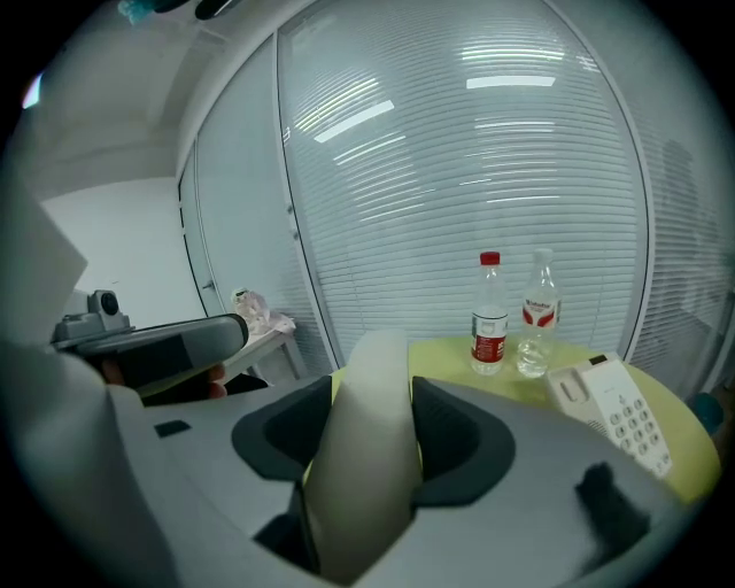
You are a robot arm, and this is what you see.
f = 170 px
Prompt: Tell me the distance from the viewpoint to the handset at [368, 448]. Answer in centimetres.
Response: 7.7 cm

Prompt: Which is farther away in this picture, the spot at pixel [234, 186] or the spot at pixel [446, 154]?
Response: the spot at pixel [234, 186]

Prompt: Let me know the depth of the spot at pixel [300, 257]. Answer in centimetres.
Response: 60.3 cm

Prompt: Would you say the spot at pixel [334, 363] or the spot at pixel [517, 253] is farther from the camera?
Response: the spot at pixel [334, 363]

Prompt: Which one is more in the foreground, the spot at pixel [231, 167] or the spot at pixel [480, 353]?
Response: the spot at pixel [480, 353]

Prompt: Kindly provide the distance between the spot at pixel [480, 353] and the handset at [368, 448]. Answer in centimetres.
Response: 28.8 cm

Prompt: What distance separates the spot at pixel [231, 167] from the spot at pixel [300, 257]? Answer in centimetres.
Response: 74.2 cm

